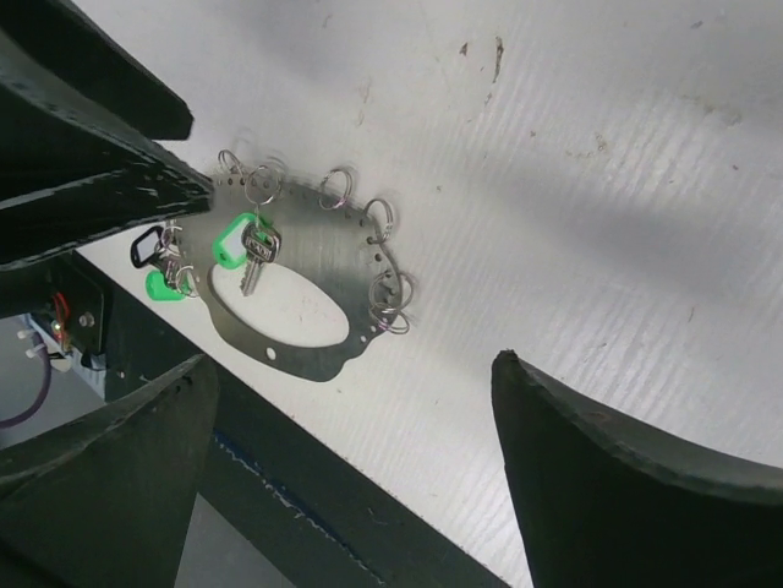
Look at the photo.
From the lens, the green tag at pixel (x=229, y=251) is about 337 mm away.
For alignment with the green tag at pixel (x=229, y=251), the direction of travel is left.
